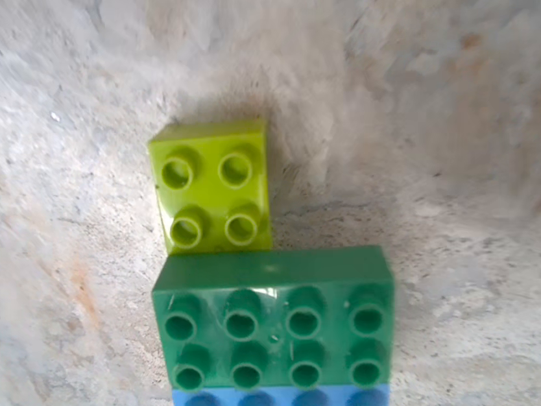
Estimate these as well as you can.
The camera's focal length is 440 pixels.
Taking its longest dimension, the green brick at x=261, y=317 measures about 6 centimetres.
